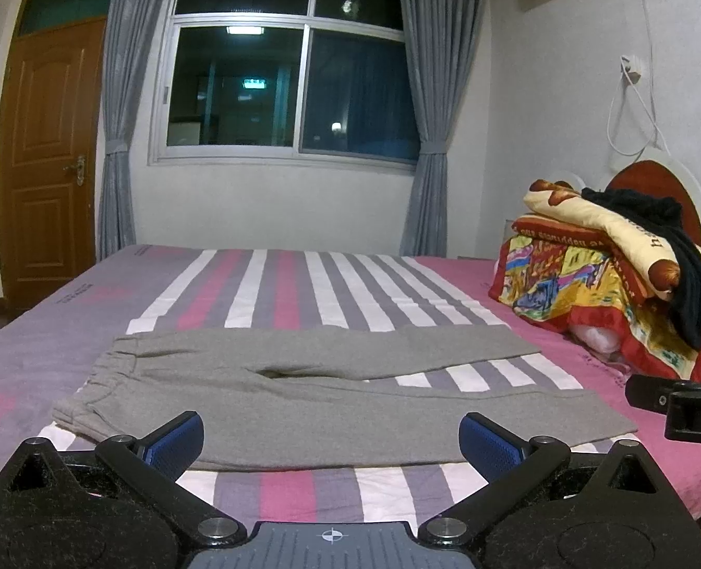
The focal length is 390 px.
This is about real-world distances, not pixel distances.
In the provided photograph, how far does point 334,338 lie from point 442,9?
7.371 feet

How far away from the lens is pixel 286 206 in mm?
2047

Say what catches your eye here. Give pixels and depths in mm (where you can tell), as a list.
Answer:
- striped bed sheet [279,284]: 1064 mm
- dark garment [688,274]

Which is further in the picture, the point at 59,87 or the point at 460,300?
the point at 59,87

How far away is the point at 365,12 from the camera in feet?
6.342

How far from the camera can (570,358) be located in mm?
776

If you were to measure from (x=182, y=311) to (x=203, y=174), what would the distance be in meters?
1.329

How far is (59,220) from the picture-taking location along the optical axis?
164.2 cm

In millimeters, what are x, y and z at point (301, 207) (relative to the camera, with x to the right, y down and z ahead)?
(-263, -418, 2071)

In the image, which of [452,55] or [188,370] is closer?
[188,370]

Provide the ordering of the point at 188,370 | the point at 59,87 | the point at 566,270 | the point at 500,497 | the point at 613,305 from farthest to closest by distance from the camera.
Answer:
the point at 59,87, the point at 566,270, the point at 613,305, the point at 188,370, the point at 500,497

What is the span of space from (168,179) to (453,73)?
1.732 meters

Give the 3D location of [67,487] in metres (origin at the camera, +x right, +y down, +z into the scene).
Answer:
(-0.058, 0.040, 0.055)

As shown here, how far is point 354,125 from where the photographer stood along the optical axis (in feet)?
6.892

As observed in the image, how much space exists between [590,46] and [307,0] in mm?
1550

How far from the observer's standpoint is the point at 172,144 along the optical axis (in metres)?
1.847

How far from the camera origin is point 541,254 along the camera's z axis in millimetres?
1038

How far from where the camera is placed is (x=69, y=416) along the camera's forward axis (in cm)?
35.3
